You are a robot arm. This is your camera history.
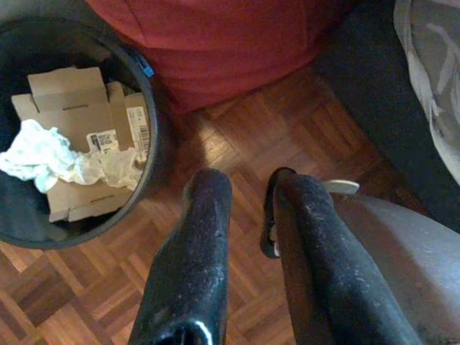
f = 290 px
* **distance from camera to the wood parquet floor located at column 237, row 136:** 631 mm.
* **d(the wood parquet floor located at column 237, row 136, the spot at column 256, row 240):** 231 mm.
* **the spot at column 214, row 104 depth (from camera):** 627 mm.
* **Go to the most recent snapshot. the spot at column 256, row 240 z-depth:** 640 mm.
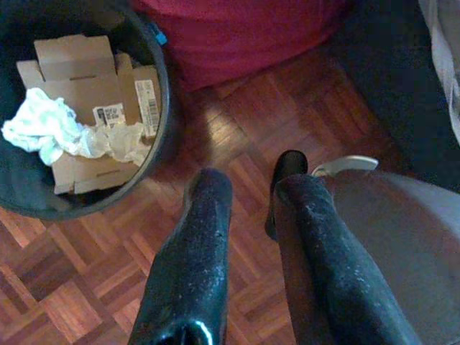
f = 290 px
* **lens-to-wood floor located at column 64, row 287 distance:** 669 mm.
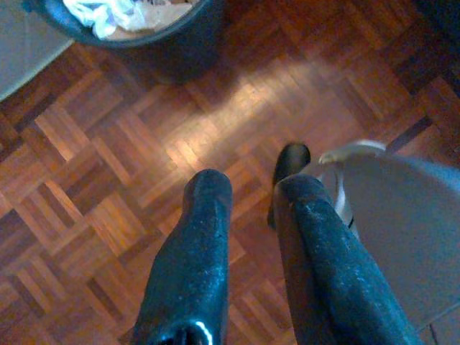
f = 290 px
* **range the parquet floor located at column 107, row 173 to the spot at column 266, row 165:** 365 mm.
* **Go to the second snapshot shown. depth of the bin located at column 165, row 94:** 349 mm.
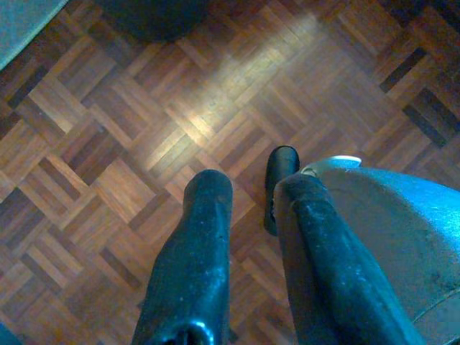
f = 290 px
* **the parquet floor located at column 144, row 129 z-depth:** 655 mm.
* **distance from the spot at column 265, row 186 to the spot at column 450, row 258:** 536 mm.
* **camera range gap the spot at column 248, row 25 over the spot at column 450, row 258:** 519 mm.
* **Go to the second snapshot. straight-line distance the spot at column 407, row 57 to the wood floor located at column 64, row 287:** 810 mm.
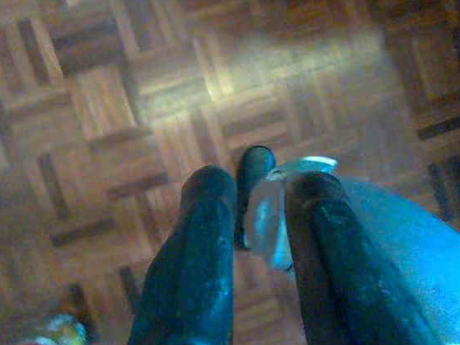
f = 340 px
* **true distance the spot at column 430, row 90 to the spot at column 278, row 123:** 317 mm.
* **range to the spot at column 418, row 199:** 662 mm.
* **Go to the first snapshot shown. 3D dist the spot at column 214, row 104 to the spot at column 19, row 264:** 588 mm.
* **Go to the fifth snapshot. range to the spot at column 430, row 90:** 650 mm.
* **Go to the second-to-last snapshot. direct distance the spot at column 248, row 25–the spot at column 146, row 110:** 292 mm.
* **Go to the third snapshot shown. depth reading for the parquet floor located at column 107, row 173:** 671 mm.
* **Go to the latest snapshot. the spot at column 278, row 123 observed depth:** 640 mm.
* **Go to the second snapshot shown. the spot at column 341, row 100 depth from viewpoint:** 601 mm.
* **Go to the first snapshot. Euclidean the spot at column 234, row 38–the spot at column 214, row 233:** 402 mm.
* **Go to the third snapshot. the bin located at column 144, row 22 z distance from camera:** 482 mm.
